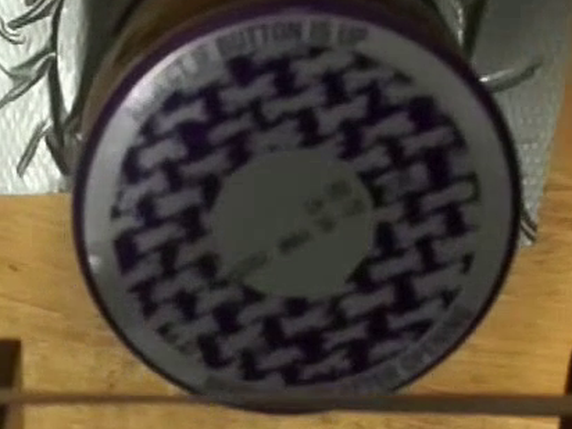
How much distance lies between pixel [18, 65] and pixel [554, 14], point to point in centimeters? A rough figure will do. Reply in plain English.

In the real scene, pixel [18, 65] and pixel [554, 14] are separated by 14 cm, point to point.

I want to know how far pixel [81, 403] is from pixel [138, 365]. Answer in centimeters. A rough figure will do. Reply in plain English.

Between pixel [81, 403] and pixel [138, 365], the distance is 2 cm.

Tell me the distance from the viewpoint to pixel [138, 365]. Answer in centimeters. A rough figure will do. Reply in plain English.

Pixel [138, 365] lies at roughly 30 cm from the camera.

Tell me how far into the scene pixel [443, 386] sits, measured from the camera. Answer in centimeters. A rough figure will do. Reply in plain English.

Looking through the camera, pixel [443, 386] is about 31 cm away.

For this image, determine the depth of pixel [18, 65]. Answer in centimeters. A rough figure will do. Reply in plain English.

The depth of pixel [18, 65] is 27 cm.

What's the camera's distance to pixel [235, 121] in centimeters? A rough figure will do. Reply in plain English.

By my estimate, pixel [235, 121] is 15 cm from the camera.

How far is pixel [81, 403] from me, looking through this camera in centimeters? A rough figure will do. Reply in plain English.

Pixel [81, 403] is at a depth of 31 cm.

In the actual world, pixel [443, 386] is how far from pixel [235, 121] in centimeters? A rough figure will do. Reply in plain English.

Measured point to point, pixel [443, 386] and pixel [235, 121] are 19 cm apart.

